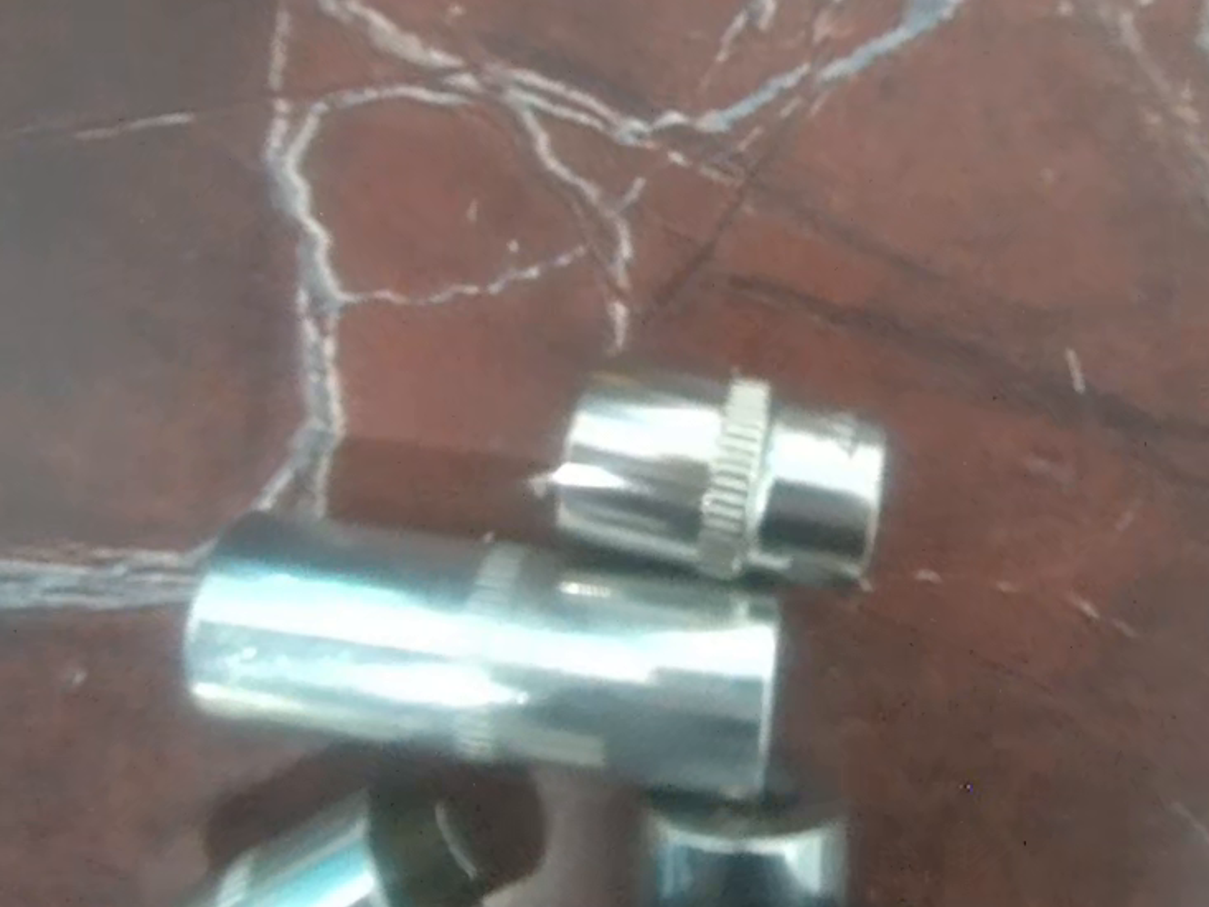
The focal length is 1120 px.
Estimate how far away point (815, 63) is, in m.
0.101
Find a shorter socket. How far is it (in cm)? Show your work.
Position in the image: (710, 475)
Edges: (565, 434), (880, 517)
Size in the image = sqrt((880 - 565)**2 + (517 - 434)**2) = 326 px
True size ~ 2.6 cm
Depth = focal length * true size / size in the image = 1120 * 2.6 / 326 = 8.9 cm
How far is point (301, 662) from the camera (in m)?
0.089
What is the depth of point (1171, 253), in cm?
10.0
